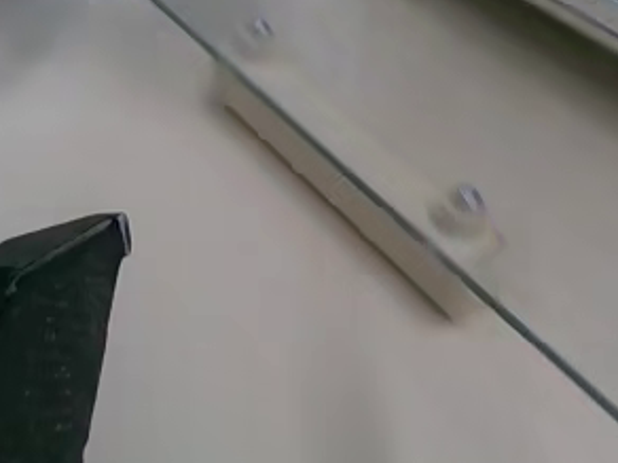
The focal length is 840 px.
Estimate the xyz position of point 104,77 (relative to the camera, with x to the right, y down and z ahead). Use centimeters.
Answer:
(-7.5, -5.7, 31.2)

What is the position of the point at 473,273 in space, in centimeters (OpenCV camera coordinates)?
(4.6, 1.2, 23.0)

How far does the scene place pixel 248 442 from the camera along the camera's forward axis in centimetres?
20.5

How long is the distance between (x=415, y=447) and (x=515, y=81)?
0.181 meters

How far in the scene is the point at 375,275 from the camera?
0.247 meters

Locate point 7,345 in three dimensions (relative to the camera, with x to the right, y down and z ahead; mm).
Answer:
(-25, 10, 74)

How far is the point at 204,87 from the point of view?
1.027 ft

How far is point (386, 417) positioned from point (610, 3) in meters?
0.195

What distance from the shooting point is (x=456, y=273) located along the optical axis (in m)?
0.231

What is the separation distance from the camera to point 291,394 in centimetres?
21.6

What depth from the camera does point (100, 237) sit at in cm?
9.8

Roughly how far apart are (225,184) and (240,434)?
94mm

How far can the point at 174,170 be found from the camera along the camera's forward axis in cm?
27.9

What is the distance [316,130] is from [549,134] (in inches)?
3.67

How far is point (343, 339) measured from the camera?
23.0cm

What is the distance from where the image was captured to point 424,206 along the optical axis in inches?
9.68
